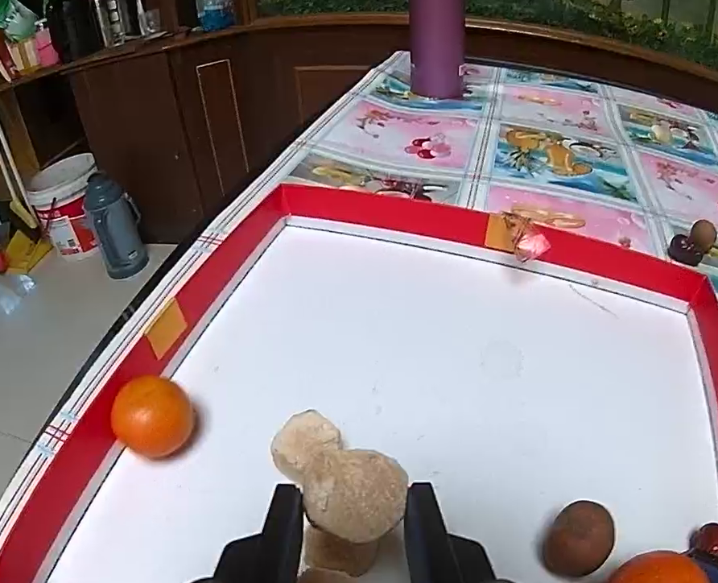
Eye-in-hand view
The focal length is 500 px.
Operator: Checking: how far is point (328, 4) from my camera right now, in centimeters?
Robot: 125.3
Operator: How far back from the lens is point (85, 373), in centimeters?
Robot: 21.9
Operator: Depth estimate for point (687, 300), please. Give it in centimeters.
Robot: 24.3
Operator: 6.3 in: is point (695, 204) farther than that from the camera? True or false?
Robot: true
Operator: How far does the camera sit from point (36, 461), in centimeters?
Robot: 17.1
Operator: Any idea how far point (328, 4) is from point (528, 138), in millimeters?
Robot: 1087
